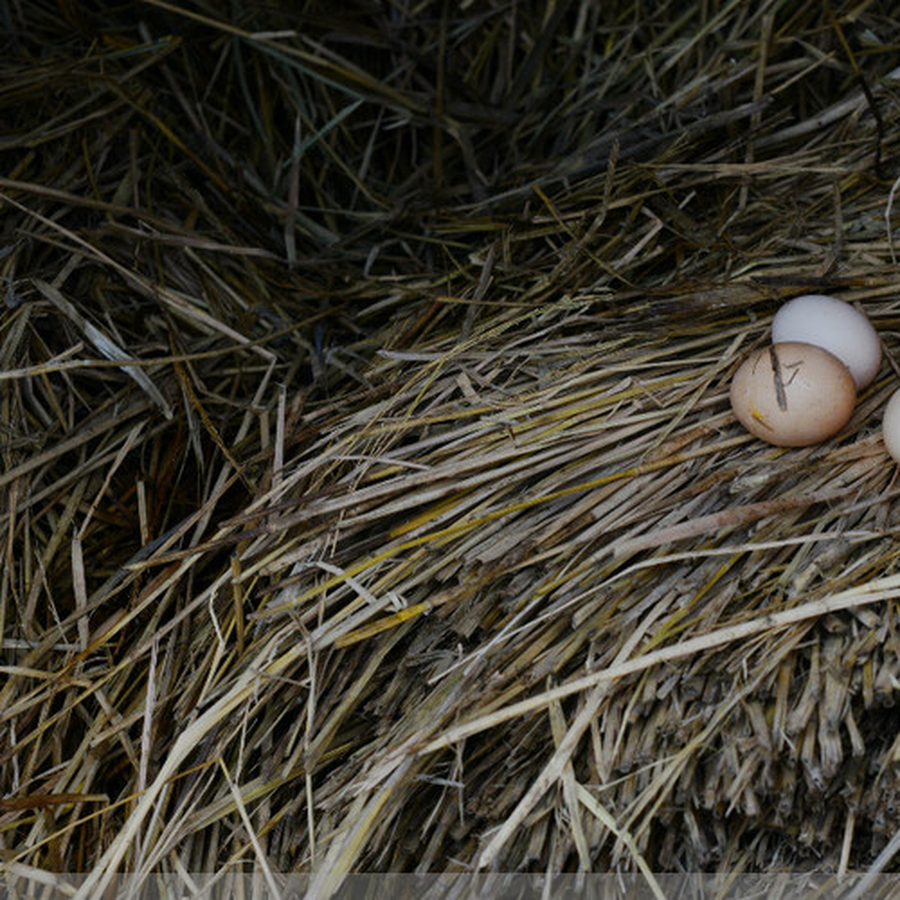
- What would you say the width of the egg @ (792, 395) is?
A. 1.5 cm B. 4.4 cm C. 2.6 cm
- B. 4.4 cm
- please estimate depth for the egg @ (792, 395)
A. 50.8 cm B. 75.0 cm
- B. 75.0 cm
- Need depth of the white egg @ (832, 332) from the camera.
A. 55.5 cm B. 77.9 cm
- B. 77.9 cm
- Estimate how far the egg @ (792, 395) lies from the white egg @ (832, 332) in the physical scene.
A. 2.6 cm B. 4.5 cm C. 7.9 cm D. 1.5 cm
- B. 4.5 cm
